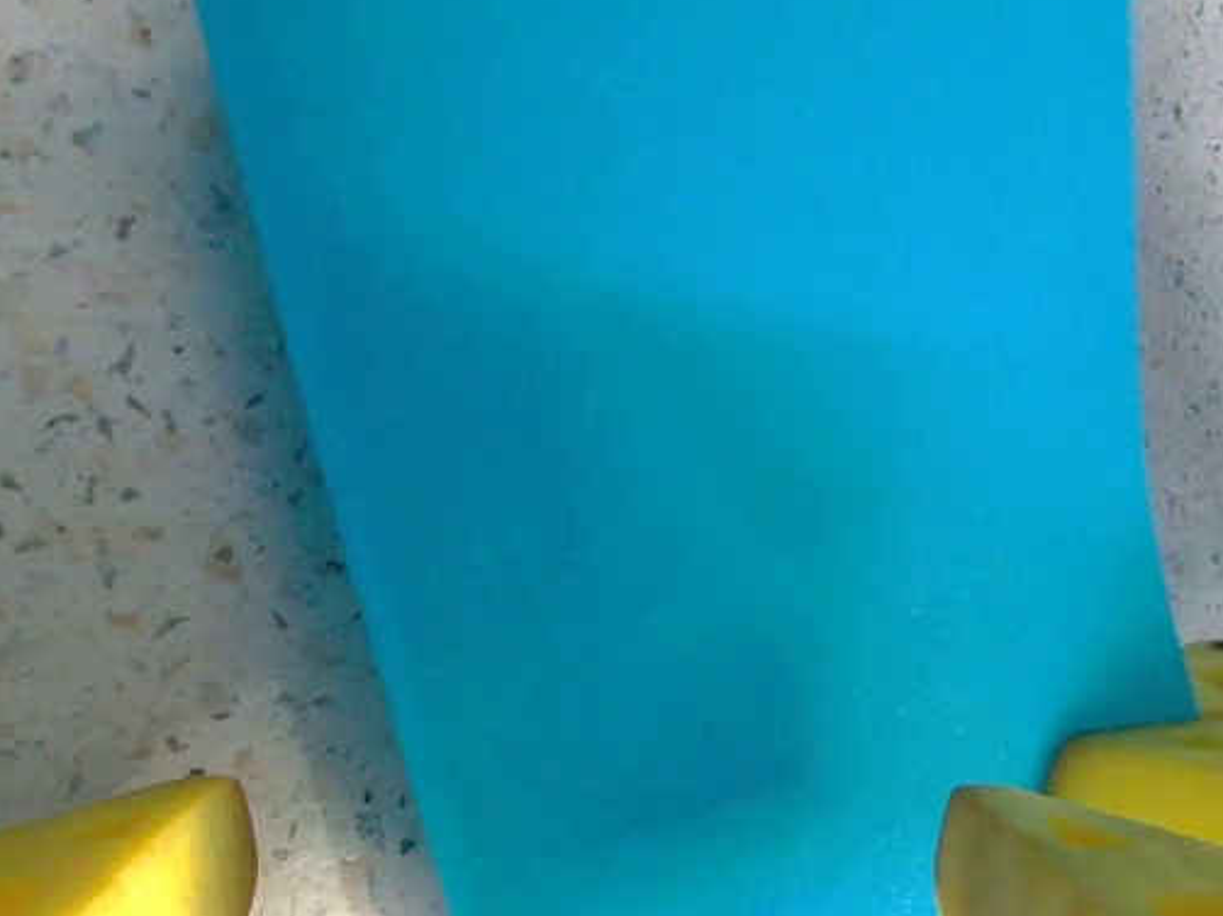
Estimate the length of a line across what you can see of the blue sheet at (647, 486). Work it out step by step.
Physical size ~ 9.0 cm
Edges: (337, 512), (1141, 445)
Apparent size = sqrt((1141 - 337)**2 + (512 - 445)**2) = 807 px
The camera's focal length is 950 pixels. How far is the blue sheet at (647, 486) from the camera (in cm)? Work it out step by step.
Depth = focal length * physical size / apparent size = 950 * 9.0 / 807 = 10.6 cm
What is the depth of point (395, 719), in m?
0.105
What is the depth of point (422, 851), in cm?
12.0
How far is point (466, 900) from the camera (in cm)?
10.6
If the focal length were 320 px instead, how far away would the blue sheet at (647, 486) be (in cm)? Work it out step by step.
Depth = focal length * physical size / apparent size = 320 * 9.0 / 807 = 3.6 cm
